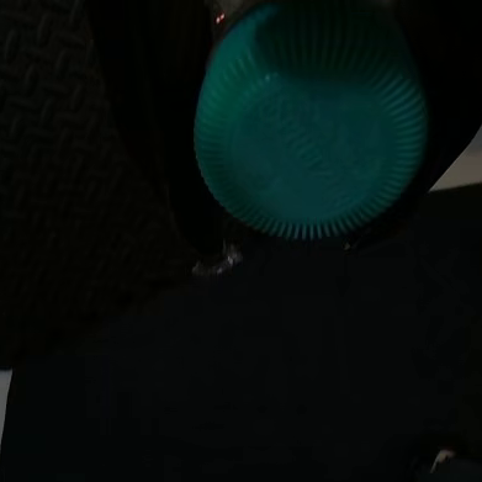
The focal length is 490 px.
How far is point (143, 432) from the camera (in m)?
0.61
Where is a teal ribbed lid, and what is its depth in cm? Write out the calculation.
Location: (310, 134)
Edges: (196, 119), (425, 119)
Apparent span = 425 − 196 = 229 px
True span ≈ 3.2 cm
Depth = focal length × true span ÷ apparent span = 490 × 3.2 ÷ 229 = 6.8 cm
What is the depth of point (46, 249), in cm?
62.7
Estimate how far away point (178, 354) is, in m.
0.66
